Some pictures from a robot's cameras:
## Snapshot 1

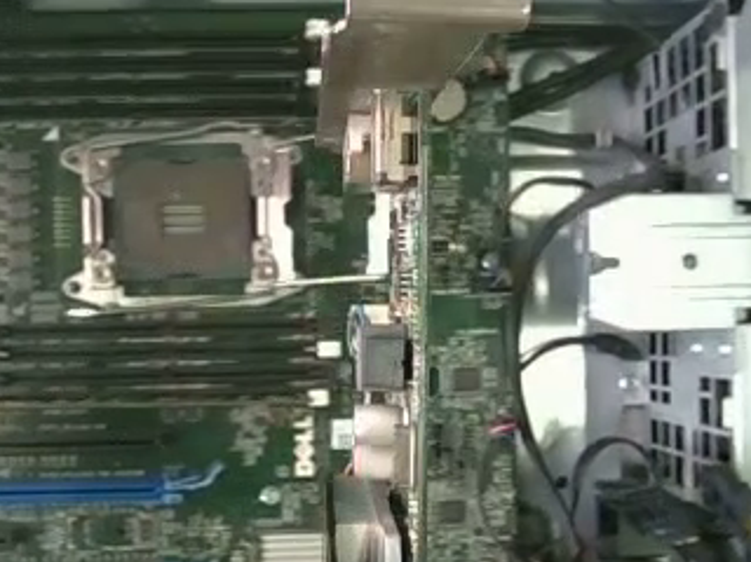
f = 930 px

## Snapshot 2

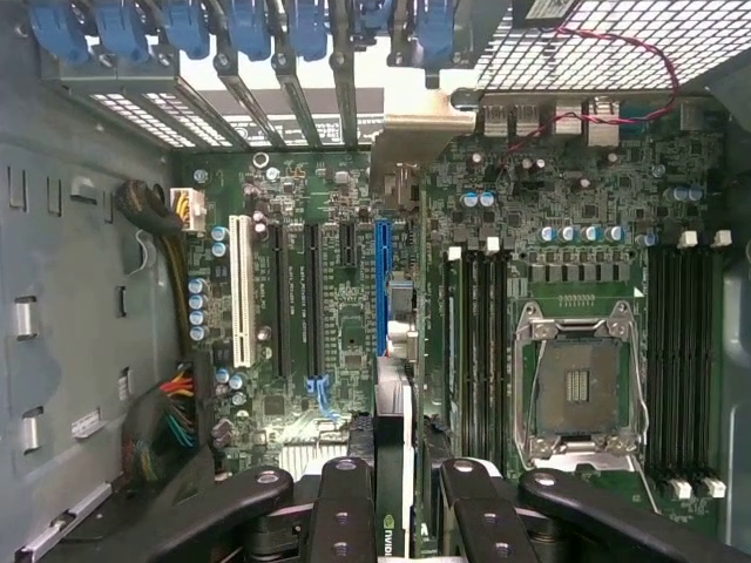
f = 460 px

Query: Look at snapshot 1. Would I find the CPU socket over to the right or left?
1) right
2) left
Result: 2
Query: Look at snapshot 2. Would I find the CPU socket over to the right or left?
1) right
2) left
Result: 1
